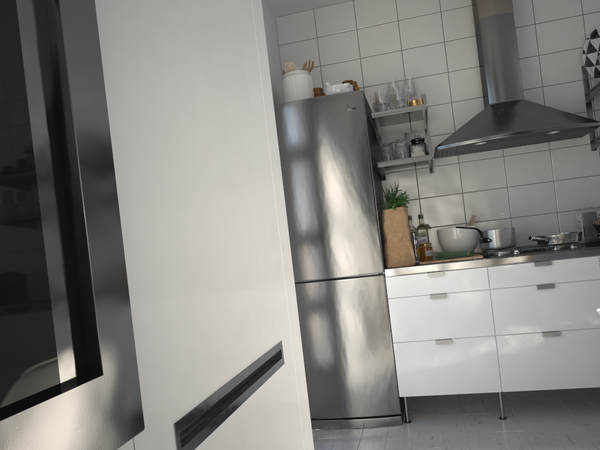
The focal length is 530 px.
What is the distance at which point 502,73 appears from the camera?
3076 millimetres

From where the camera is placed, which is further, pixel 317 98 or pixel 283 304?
pixel 317 98

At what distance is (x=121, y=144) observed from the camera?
54cm

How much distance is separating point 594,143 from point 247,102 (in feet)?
9.32

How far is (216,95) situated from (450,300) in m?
2.17

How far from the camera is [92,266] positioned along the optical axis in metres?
0.45

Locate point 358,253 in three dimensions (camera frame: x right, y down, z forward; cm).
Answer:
(31, 15, 280)

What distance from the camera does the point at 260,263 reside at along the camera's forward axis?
941 millimetres

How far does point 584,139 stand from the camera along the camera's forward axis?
10.4 ft

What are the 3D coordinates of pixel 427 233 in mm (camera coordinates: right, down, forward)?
(789, 54, 3251)

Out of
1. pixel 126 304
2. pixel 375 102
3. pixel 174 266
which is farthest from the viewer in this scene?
pixel 375 102

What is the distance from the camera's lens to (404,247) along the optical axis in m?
2.84

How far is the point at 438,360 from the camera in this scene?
107 inches

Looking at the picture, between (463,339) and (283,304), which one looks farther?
(463,339)

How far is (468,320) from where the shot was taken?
269cm

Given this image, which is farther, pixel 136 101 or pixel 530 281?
pixel 530 281

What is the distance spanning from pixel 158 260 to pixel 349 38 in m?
3.23

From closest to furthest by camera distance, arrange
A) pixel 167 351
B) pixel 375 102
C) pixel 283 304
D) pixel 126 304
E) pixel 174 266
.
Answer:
pixel 126 304
pixel 167 351
pixel 174 266
pixel 283 304
pixel 375 102

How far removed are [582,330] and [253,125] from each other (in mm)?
2264

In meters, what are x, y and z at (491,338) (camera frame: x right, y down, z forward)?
(0.98, 0.58, 2.66)

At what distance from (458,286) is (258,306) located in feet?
6.62

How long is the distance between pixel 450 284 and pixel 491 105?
112cm

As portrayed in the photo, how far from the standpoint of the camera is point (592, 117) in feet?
10.4
